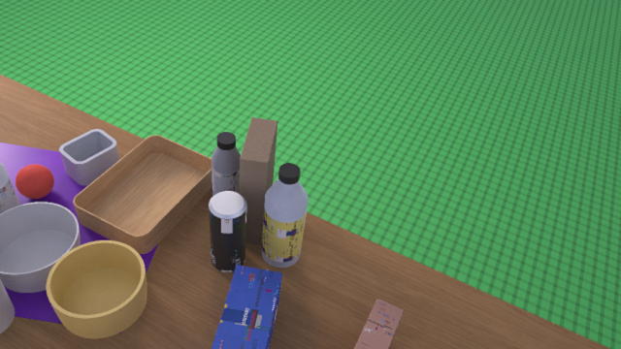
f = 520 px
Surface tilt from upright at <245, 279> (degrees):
90 deg
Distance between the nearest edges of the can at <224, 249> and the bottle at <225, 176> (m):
0.081 m
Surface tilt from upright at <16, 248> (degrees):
90 deg
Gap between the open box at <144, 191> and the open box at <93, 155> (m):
0.023 m
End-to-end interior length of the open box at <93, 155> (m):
0.071 m
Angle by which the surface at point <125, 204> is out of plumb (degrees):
90 deg
